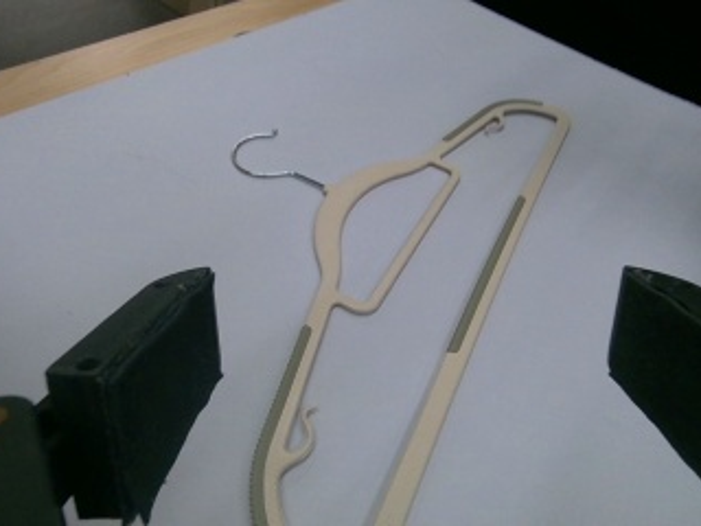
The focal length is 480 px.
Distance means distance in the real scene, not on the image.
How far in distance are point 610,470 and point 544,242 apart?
15.0 cm

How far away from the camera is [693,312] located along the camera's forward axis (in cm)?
7.2

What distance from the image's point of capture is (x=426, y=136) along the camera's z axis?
0.38 m

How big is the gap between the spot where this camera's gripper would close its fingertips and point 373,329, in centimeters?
15.5

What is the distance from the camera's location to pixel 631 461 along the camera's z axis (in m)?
0.23

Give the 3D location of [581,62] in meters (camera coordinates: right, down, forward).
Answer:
(0.246, -0.213, 0.495)

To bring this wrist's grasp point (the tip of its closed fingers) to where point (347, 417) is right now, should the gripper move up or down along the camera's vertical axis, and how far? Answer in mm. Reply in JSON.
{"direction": "down", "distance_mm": 68}

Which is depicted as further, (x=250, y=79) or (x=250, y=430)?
(x=250, y=79)

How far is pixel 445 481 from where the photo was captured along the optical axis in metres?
0.22

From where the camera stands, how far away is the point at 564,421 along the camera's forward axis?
241 millimetres

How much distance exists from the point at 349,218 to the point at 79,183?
17.7cm

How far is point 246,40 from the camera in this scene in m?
0.45

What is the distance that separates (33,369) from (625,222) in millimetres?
381

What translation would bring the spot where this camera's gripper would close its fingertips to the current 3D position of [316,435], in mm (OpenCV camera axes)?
(-29, 74, 112)

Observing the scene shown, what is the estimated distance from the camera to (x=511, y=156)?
37.9 cm

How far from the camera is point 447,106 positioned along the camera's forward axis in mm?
416

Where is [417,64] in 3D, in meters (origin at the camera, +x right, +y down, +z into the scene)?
(0.064, -0.191, 0.455)

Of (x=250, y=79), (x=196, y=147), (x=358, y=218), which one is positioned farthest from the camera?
(x=250, y=79)

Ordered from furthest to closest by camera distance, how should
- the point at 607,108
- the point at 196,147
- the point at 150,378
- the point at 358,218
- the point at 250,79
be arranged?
the point at 607,108
the point at 250,79
the point at 196,147
the point at 358,218
the point at 150,378

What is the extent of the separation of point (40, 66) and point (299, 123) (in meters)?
0.24

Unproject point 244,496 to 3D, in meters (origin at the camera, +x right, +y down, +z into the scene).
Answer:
(-0.046, 0.101, 0.205)

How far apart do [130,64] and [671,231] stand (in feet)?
1.56

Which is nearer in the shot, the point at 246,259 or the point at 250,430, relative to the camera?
the point at 250,430

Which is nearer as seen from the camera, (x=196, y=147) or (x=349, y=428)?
(x=349, y=428)

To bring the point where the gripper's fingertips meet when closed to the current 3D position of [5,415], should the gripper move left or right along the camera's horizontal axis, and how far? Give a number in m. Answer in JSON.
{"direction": "left", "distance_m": 0.057}

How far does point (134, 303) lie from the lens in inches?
3.14

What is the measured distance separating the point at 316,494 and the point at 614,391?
169 mm
